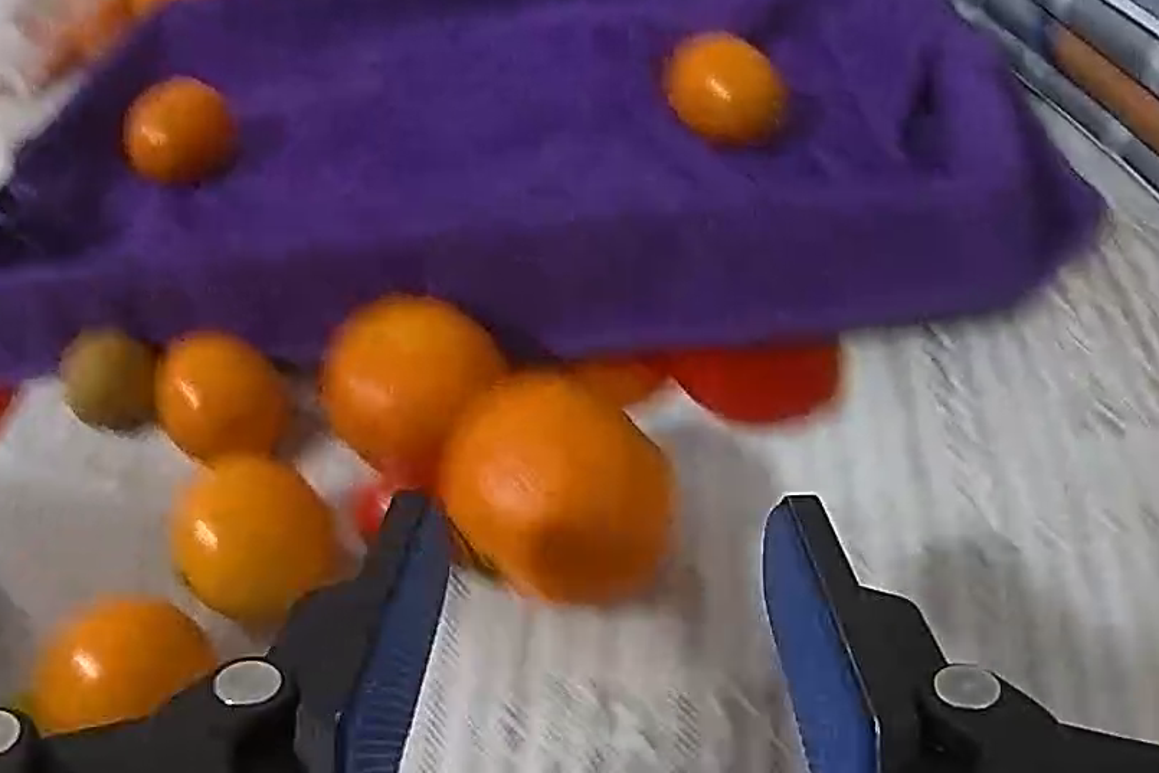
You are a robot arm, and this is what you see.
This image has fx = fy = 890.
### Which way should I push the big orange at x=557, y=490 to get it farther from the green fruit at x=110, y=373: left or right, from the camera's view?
right

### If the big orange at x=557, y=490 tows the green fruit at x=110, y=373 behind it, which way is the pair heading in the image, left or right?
right

